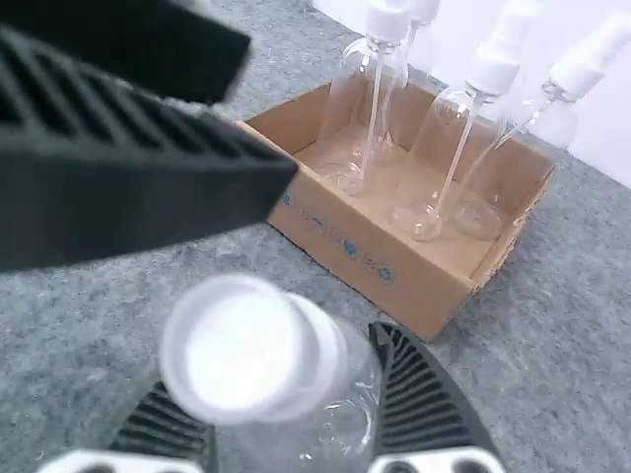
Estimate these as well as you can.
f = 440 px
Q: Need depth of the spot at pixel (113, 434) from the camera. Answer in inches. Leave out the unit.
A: 3.1
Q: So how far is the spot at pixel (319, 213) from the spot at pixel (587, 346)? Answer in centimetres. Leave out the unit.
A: 18.2
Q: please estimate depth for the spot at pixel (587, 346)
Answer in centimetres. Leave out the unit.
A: 27.0
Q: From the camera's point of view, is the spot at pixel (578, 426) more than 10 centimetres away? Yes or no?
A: yes
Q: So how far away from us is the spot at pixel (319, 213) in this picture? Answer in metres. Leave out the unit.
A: 0.239
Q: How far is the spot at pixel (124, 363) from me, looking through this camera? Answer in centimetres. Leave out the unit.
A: 20.1
